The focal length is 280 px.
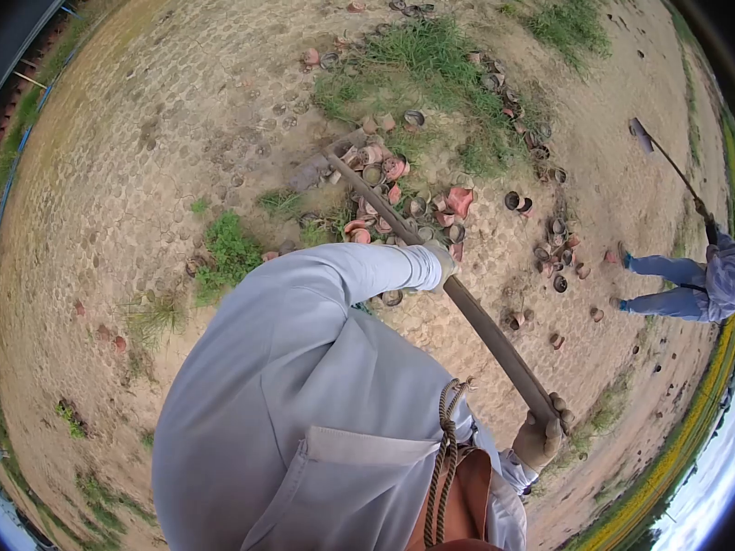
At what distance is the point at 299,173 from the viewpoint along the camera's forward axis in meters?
1.143

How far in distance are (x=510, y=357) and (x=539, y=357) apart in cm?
154.2

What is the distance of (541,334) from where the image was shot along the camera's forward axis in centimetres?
155.1

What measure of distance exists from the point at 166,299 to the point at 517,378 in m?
1.505

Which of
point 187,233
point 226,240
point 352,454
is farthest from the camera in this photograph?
point 187,233

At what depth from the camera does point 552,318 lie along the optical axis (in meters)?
1.539

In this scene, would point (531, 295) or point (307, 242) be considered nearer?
point (307, 242)

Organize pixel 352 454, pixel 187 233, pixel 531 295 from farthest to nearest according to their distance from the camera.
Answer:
pixel 531 295 > pixel 187 233 > pixel 352 454

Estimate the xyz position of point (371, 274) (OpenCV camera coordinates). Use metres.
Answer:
(0.005, -0.002, 0.363)

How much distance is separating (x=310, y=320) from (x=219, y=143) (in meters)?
1.373

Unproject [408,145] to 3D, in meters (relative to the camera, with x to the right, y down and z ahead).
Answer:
(0.196, -0.602, 1.205)

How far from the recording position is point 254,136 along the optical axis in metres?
1.178

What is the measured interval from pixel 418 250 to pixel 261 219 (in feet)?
3.162

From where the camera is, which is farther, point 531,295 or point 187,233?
point 531,295

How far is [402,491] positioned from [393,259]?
31.5 centimetres

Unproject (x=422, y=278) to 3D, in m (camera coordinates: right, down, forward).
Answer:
(0.089, 0.004, 0.454)

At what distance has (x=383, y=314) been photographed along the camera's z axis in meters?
1.347

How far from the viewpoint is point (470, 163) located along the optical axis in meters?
1.279

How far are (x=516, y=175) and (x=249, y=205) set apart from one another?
4.500 feet

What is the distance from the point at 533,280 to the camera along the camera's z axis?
57.90 inches

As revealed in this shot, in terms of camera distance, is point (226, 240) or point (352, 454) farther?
point (226, 240)

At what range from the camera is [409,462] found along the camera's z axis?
144 millimetres

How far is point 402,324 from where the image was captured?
139.3 centimetres
